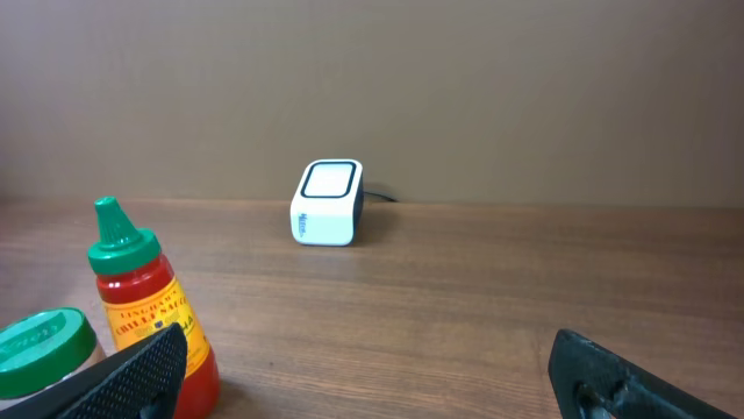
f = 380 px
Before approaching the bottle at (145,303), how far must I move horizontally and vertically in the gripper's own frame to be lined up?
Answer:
5.7 in to the left and 3.3 in down
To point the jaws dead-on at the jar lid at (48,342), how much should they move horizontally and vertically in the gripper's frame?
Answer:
8.9 in to the left and 4.9 in down
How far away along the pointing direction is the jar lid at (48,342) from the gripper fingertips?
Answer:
5.0 in
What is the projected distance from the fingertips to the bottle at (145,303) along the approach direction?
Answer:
4.8 in
